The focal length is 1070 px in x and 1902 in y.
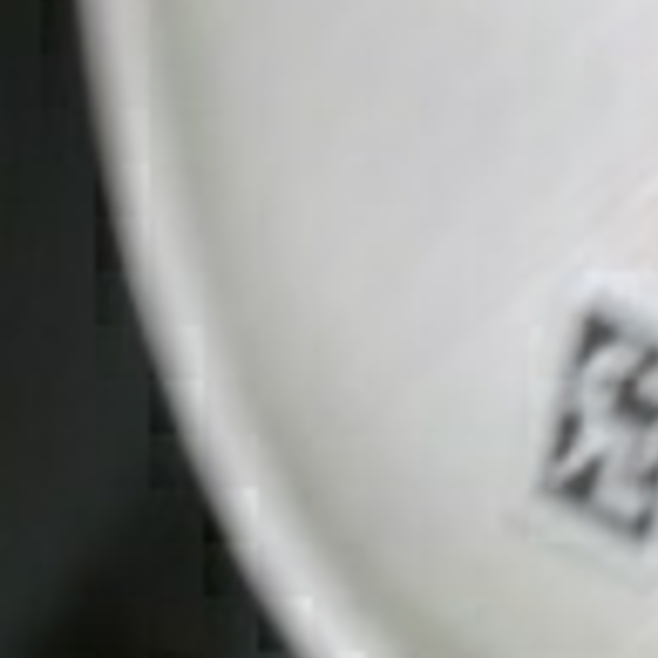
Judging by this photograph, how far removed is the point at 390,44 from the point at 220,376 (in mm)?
41

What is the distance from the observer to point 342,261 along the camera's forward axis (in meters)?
0.173

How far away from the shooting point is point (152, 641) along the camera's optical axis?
193mm

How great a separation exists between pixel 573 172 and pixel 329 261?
0.131 ft

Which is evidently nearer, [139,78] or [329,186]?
[139,78]

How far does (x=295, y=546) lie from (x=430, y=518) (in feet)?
0.101

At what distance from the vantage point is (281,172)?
169 millimetres

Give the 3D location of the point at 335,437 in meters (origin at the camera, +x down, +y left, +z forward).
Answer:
(0.010, -0.001, 0.174)

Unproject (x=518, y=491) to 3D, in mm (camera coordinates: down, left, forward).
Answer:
(15, -32, 180)

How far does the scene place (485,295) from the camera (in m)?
0.175

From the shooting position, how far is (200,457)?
0.610 feet

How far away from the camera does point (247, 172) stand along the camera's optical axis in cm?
16.8

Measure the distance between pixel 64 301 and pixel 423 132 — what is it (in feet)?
0.205

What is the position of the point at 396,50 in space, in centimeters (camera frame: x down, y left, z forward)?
(-2.5, -1.1, 16.8)

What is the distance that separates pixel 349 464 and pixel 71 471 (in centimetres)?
4.9

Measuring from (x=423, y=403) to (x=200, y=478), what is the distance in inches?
1.58

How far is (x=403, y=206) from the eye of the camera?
172 mm

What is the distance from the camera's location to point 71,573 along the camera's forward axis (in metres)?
0.190

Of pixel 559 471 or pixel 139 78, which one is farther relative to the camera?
pixel 559 471

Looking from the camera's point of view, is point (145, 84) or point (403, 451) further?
point (403, 451)

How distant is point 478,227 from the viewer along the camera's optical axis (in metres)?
0.173
